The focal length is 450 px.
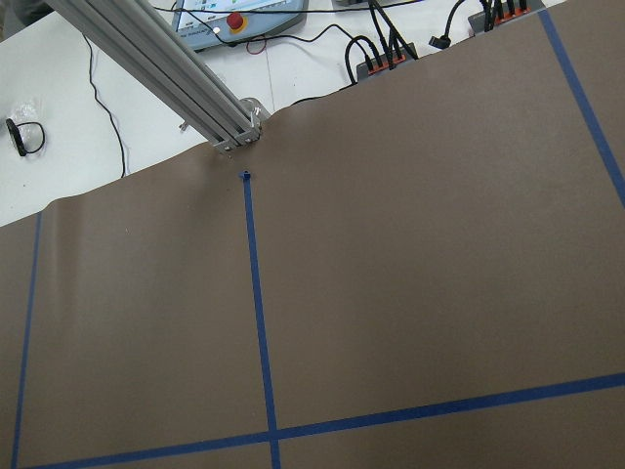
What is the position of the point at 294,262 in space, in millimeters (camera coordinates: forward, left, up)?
(542, 23, -35)

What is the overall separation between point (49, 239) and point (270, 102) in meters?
0.430

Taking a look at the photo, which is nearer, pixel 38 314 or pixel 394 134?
pixel 394 134

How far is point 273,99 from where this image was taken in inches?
30.67

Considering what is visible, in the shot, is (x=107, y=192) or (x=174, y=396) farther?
(x=107, y=192)

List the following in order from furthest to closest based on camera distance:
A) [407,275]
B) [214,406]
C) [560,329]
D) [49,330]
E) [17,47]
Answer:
[17,47] > [49,330] > [214,406] > [407,275] > [560,329]

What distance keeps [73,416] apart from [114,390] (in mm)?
74

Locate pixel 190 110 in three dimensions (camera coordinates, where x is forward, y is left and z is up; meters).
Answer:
(0.550, 0.150, 0.149)

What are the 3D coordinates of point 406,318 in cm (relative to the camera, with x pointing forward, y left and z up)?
(47.0, -9.7, -8.8)

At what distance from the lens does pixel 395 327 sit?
47.1 cm

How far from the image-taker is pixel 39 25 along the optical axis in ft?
3.900

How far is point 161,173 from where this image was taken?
67.8cm

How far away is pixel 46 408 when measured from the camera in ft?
2.042

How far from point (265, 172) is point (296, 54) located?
0.987 ft

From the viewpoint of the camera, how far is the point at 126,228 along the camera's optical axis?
671 mm

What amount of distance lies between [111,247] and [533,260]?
564 mm

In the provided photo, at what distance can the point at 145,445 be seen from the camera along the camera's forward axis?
1.782 ft

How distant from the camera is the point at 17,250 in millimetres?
756

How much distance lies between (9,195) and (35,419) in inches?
22.93

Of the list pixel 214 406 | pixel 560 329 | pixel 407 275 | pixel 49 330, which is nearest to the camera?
pixel 560 329

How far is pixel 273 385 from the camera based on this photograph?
503 mm

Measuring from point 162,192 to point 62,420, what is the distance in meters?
0.337

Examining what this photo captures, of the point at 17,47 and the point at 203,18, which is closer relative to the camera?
the point at 203,18
